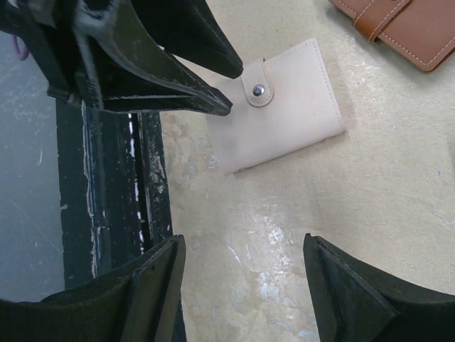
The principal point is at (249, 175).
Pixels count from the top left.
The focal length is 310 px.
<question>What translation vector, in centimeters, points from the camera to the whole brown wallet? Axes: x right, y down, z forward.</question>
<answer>(11.4, -9.6, 19.8)</answer>
